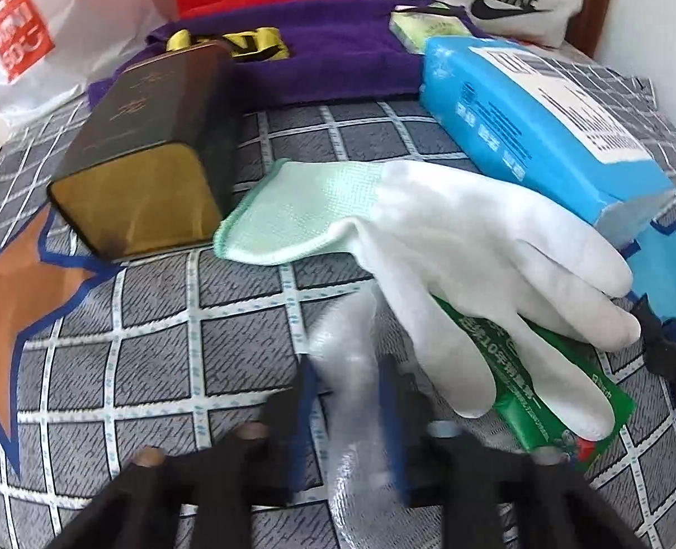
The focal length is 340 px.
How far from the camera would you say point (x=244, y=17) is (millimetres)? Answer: 302 mm
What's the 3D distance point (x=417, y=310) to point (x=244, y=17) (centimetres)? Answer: 38.8 cm
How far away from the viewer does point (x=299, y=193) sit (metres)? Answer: 0.155 m
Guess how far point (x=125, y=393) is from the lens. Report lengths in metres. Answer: 0.116 m
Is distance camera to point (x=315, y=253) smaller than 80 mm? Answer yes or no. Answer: no
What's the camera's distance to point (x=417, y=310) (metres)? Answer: 0.106 m
